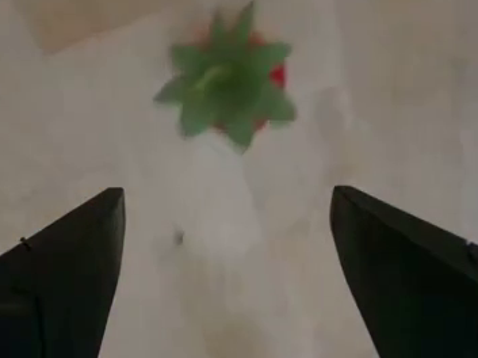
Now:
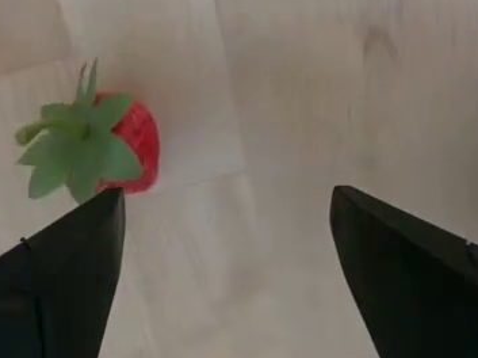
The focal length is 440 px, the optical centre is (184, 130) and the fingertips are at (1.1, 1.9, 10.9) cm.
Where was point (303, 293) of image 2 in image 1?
[388, 180]
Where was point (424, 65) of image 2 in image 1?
out of view
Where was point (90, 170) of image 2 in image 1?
[242, 111]
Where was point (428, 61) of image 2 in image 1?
out of view
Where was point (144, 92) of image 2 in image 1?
[258, 22]
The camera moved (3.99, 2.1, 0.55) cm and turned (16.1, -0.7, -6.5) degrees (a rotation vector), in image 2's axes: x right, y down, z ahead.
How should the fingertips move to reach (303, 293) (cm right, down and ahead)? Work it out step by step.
In image 1: (388, 180)
Lens distortion: small
With the camera's turn undone = (388, 180) rotated by (-16.1, 0.7, 6.5) degrees = (397, 340)
Parallax in x = 397 - 303 = 94 px
Pixels from centre = 397 - 184 = 213 px
Depth = (focal length · move right - pixels from centre · move ahead) / parallax = (440 · 3.99 - 213 · 0.55) / 94 = (1755.6 - 117.15) / 94 = 1638.45 / 94 = 17.4 cm
Right of the camera = (x - centre x) · depth / focal length = (303 - 184) · 17.4 / 440 = 4.7 cm
Down from the camera = (y - centre y) · depth / focal length = (293 - 130) · 17.4 / 440 = 6.4 cm
From the fingertips = (right, down, depth) - fingertips = (4.7, 6.4, 17.4) - (1.1, 1.9, 10.9) = (3.6, 4.5, 6.5) cm
Would closing now pinch that exact spot? no
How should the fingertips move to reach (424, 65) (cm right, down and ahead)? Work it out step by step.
In image 1: out of view, so can't triangulate
Estimated depth ≈ 15.3 cm
Right of the camera = (x - centre x) · depth / focal length = (424 - 184) · 15.3 / 440 = 8.3 cm
Down from the camera = (y - centre y) · depth / focal length = (65 - 130) · 15.3 / 440 = -2.3 cm
From the fingertips = (right, down, depth) - fingertips = (8.3, -2.3, 15.3) - (1.1, 1.9, 10.9) = (7.2, -4.2, 4.4) cm
Would closing now pinch that exact spot? no
